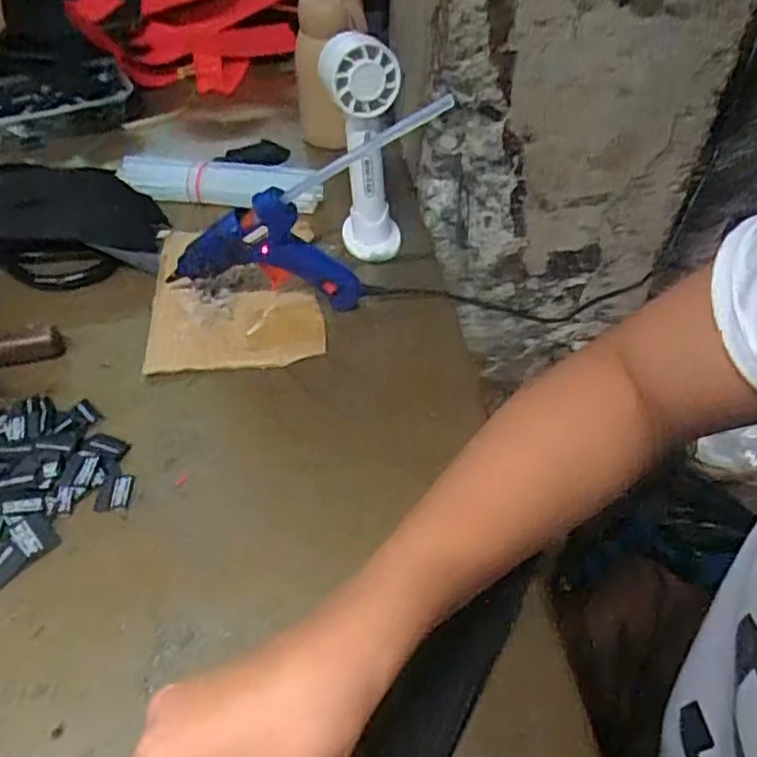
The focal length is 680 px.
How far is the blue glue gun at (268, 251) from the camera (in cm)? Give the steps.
Edge pixels: (179, 260), (365, 294)
Actual span: about 13.5 cm
Apparent span = sqrt((365 - 179)^2 + (294 - 260)^2) = 189 px
Distance = focal length * actual span / apparent span = 680 * 13.5 / 189 = 48.6 cm
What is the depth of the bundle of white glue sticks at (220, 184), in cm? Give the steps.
Edge pixels: (116, 175), (322, 192)
Actual span: about 18.8 cm
Apparent span = sqrt((322 - 116)^2 + (192 - 175)^2) = 207 px
Distance = focal length * actual span / apparent span = 680 * 18.8 / 207 = 61.8 cm
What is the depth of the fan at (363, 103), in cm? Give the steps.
Edge pixels: (359, 31), (359, 259)
Actual span: about 17.6 cm
Apparent span = 259 - 31 = 228 px
Distance = focal length * actual span / apparent span = 680 * 17.6 / 228 = 52.5 cm
